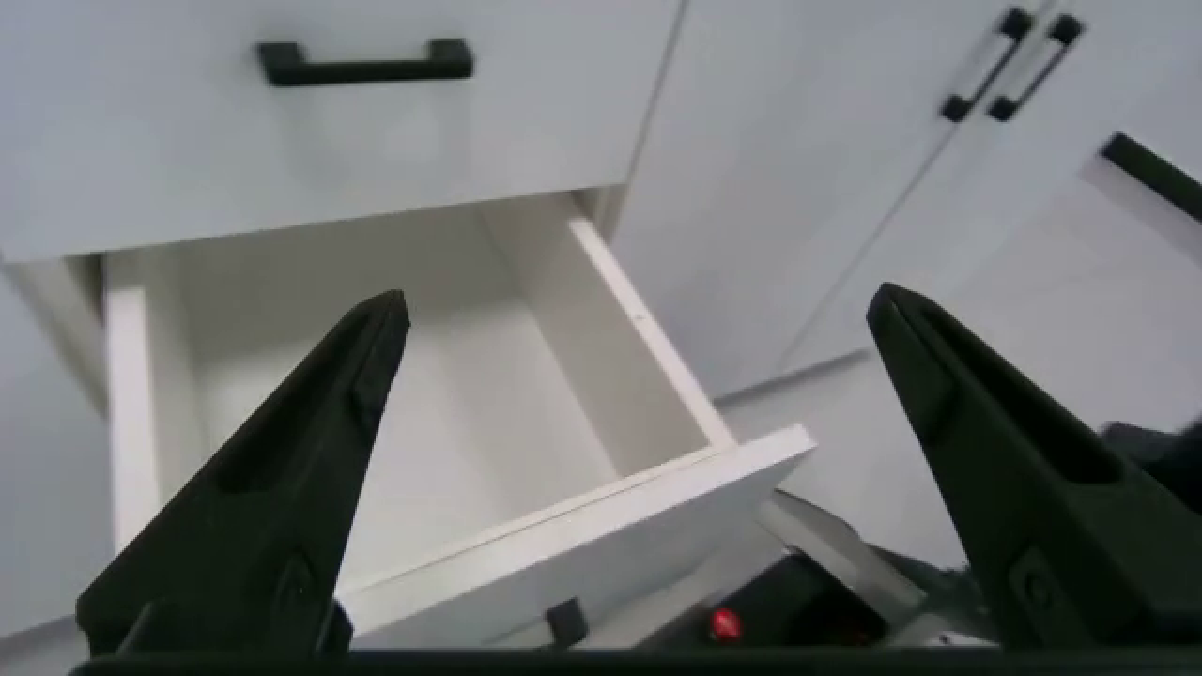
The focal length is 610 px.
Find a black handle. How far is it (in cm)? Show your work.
Location: (290, 72)
Opposite edges: (262, 65), (472, 60)
Size in the image = √((472 − 262)² + (65 − 60)²) = 210 px
True size ≈ 10.1 cm
Distance from the camera = focal length × true size / size in the image = 610 × 10.1 / 210 = 29.3 cm
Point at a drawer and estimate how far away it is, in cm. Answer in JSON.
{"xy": [160, 151], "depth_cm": 30.2}
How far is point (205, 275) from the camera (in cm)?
52.8
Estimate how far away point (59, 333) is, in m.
0.347
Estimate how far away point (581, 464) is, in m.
0.508
